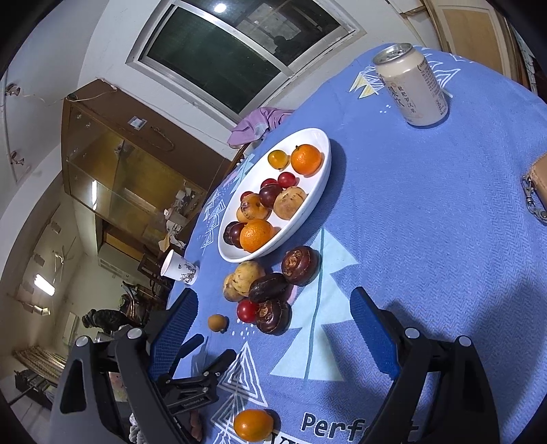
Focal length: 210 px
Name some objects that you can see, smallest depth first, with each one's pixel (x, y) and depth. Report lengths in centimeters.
dark brown water chestnut: [273, 316], 20.3 cm
dark brown water chestnut: [299, 265], 21.1 cm
dark brown water chestnut: [271, 286], 21.8 cm
red cherry tomato: [247, 310], 23.6 cm
orange tangerine: [257, 233], 26.3 cm
orange tangerine: [306, 159], 28.0 cm
white oval plate: [311, 185], 28.9 cm
red cherry tomato: [286, 179], 31.2 cm
dark brown water chestnut: [235, 231], 31.6 cm
dark brown water chestnut: [227, 238], 35.9 cm
white paper cup: [175, 266], 46.3 cm
purple cloth: [261, 120], 103.7 cm
brown wooden cabinet: [129, 164], 119.4 cm

